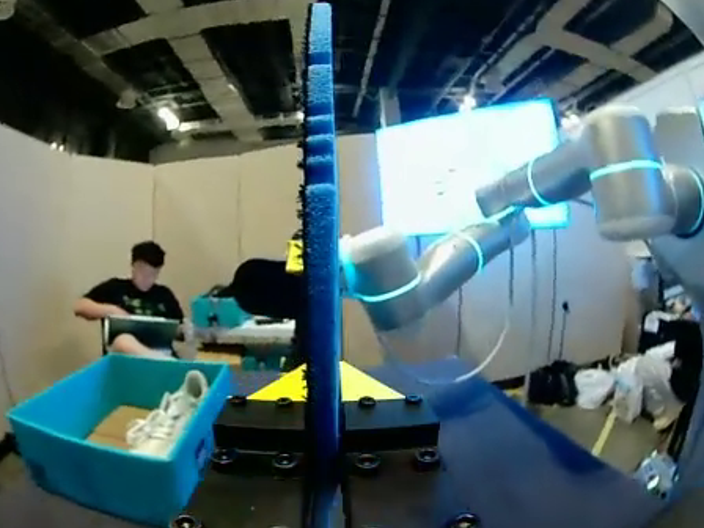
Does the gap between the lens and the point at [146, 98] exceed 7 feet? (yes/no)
yes
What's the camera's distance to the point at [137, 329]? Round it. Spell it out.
four feet
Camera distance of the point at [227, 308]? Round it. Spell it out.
six feet
